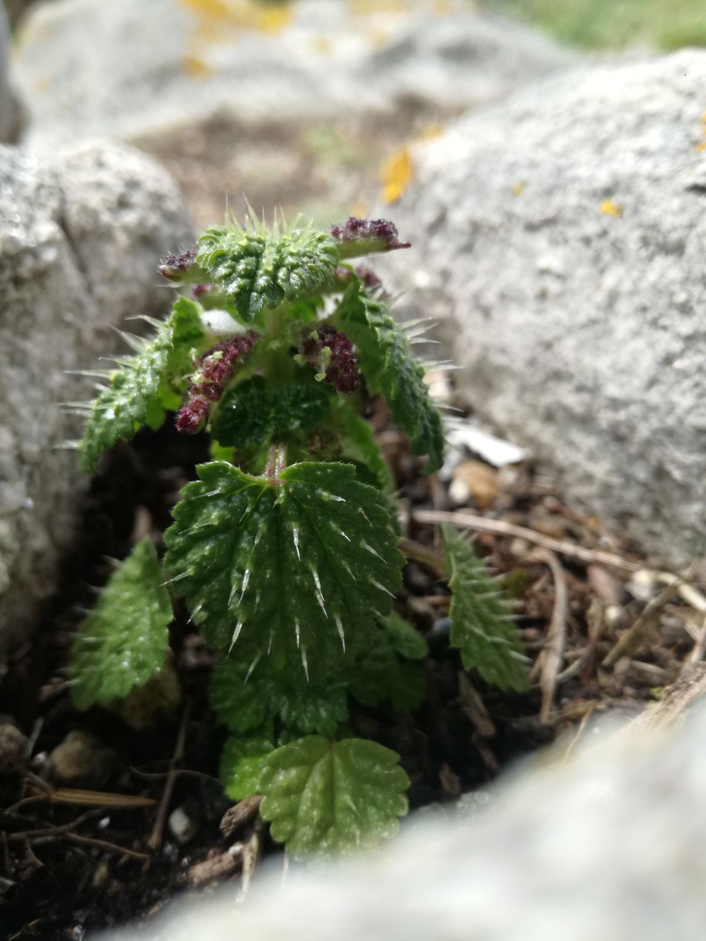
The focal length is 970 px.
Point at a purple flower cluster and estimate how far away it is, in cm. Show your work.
Location: (212, 379)
Endpoints: (179, 430), (249, 330)
Apparent size = sqrt((249 - 179)^2 + (430 - 330)^2) = 122 px
Actual size ≈ 1.2 cm
Distance from the camera = focal length * actual size / apparent size = 970 * 1.2 / 122 = 9.5 cm
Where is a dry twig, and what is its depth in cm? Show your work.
Location: (526, 534)
Endpoints: (415, 510), (643, 567)
Apparent size = sqrt((643 - 415)^2 + (567 - 510)^2) = 235 px
Actual size ≈ 3.2 cm
Distance from the camera = focal length * actual size / apparent size = 970 * 3.2 / 235 = 13.2 cm
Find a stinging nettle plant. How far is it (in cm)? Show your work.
Location: (287, 523)
Endpoints: (254, 217), (320, 853)
Apparent size = sqrt((320 - 254)^2 + (853 - 217)^2) = 639 px
Actual size ≈ 6.6 cm
Distance from the camera = focal length * actual size / apparent size = 970 * 6.6 / 639 = 10.0 cm
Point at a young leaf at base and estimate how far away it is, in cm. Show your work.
Location: (123, 633)
Endpoints: (86, 708), (153, 544)
Apparent size = sqrt((153 - 86)^2 + (708 - 544)^2) = 177 px
Actual size ≈ 2.0 cm
Distance from the camera = focal length * actual size / apparent size = 970 * 2.0 / 177 = 11.0 cm
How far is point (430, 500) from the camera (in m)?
0.14
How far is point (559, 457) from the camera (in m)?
0.14
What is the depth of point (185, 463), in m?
0.14
